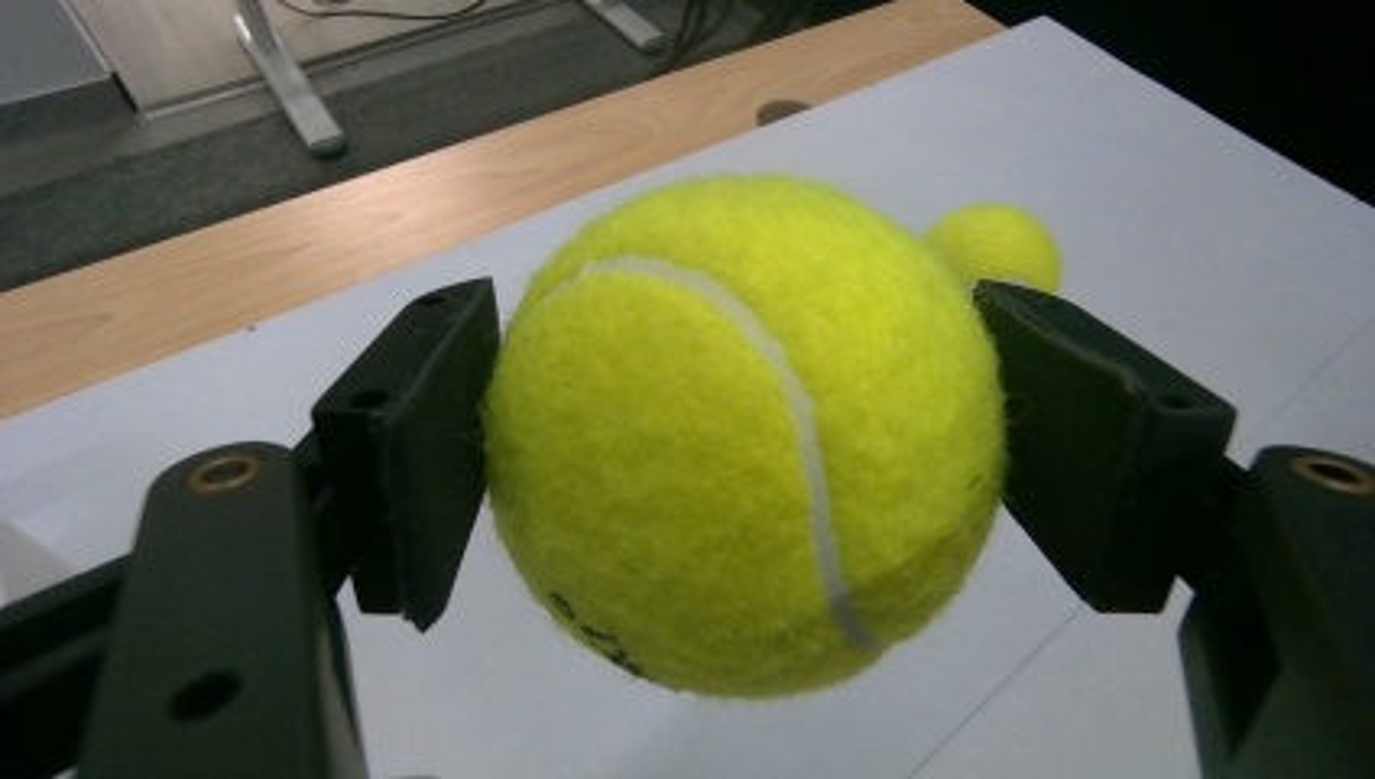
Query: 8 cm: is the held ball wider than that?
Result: No
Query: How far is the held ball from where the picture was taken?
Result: 7.6 cm
